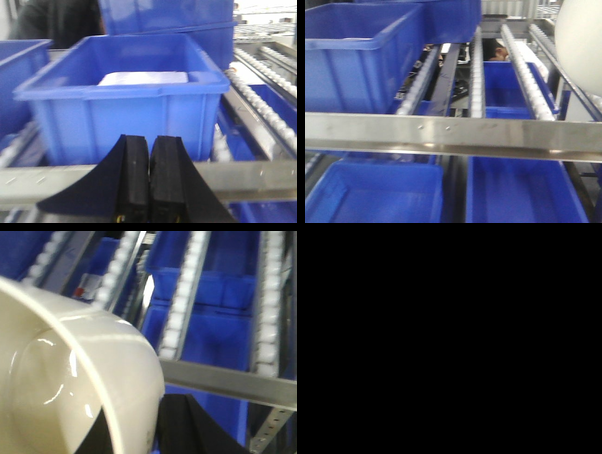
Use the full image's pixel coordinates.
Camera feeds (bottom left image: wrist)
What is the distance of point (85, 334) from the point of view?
0.083m

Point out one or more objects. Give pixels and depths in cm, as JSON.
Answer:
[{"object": "white bin", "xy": [56, 382], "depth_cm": 17.0}]

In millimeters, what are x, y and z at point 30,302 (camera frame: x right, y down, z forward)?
(-35, -12, 81)

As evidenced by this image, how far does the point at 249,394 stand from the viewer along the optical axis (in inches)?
15.73

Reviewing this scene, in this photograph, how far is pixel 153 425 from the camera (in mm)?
99

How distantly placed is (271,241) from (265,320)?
0.625ft

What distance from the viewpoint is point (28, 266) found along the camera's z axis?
1.967ft

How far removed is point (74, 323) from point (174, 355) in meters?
0.361

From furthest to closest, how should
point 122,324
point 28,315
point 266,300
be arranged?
point 266,300 → point 28,315 → point 122,324

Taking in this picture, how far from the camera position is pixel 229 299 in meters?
0.880

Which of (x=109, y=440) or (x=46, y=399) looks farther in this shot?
(x=46, y=399)

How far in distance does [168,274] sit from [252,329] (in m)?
0.416

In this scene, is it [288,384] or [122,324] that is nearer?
[122,324]

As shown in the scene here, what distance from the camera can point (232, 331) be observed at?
0.903m

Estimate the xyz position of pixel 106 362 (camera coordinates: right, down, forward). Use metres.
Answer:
(-0.013, 0.006, 0.082)

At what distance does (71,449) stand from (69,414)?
22mm

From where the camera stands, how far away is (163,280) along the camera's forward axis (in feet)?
2.787

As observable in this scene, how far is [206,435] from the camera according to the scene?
3.25 inches
